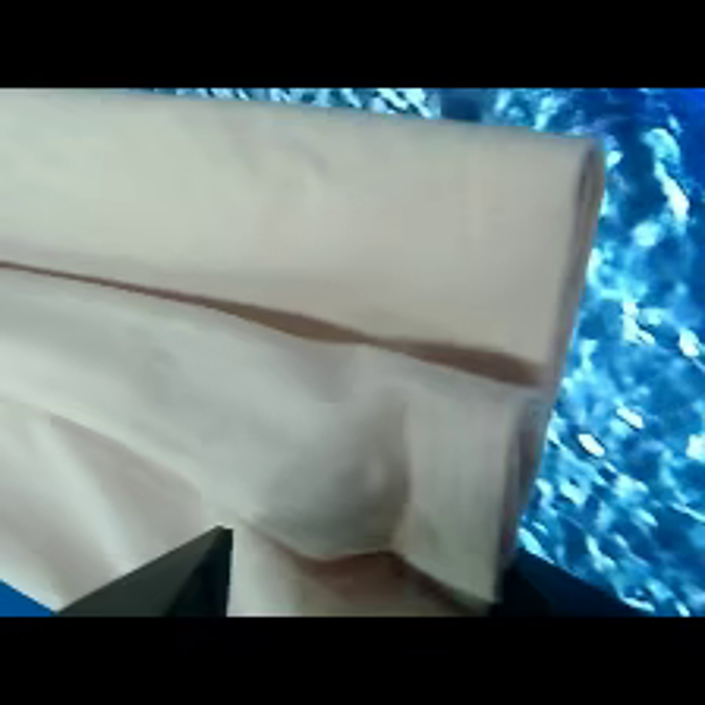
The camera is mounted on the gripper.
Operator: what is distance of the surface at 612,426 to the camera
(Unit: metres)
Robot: 0.142 m or so.
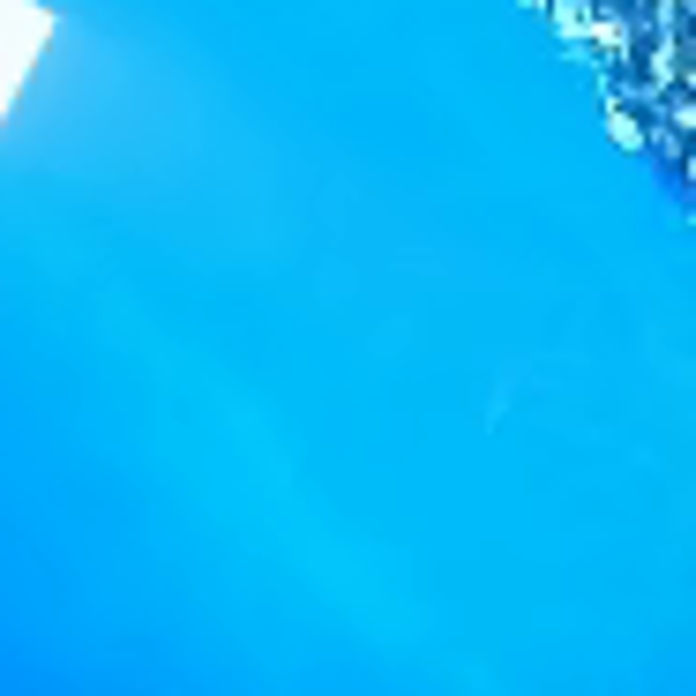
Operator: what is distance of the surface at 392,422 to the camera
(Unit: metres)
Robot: 0.367 m or so.
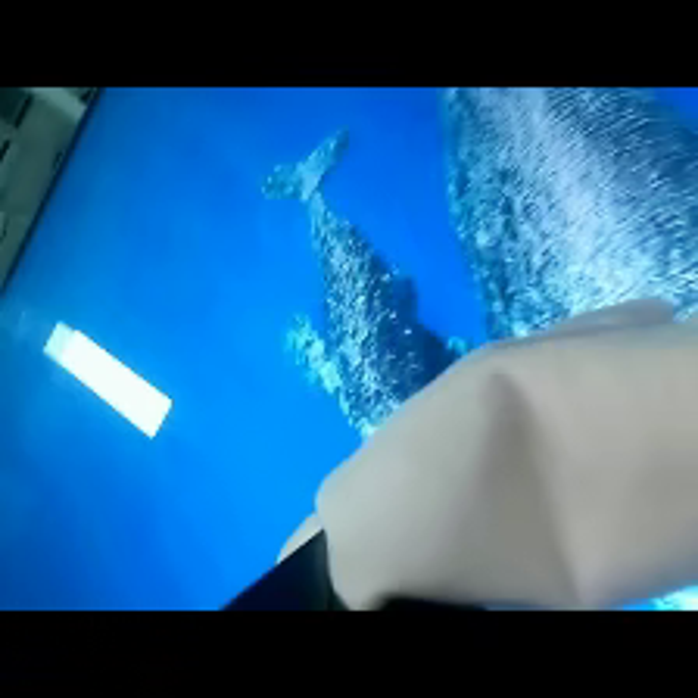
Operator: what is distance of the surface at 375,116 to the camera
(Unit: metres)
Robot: 0.555 m or so.
